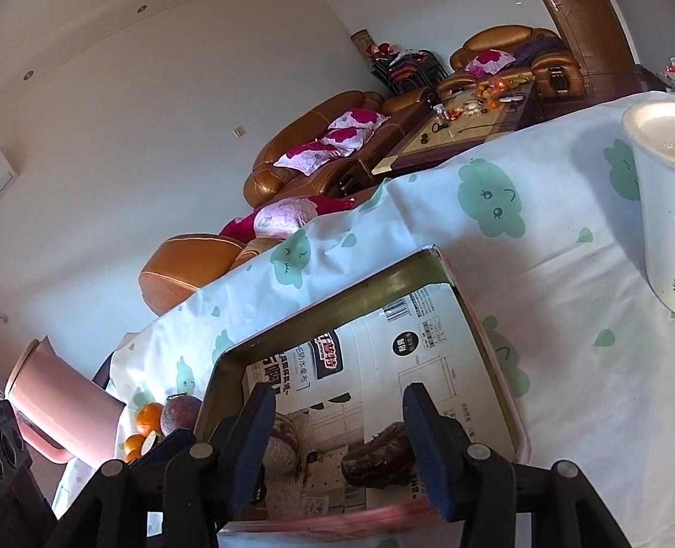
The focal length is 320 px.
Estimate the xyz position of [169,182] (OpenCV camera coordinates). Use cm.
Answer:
(-134.0, -76.7, 220.4)

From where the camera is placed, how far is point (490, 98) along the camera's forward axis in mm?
1492

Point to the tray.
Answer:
(441, 274)

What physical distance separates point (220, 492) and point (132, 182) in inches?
103.08

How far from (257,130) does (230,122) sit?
28.0 cm

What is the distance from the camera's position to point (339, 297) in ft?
0.740

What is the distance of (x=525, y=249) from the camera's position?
0.191m

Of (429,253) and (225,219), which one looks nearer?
(429,253)

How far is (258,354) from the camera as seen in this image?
25.5 centimetres

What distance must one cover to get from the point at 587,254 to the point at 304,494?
0.787 ft

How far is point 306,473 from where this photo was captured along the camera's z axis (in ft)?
0.550

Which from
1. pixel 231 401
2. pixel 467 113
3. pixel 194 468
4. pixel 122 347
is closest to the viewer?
pixel 194 468

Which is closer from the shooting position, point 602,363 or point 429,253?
point 602,363

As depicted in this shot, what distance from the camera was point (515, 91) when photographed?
1443 millimetres

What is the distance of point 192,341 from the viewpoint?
13.21 inches

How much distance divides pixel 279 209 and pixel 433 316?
126.9 centimetres

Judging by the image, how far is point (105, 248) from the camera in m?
1.872

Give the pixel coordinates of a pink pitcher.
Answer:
(52, 402)

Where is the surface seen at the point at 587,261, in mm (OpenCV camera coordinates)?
(163, -13, 159)
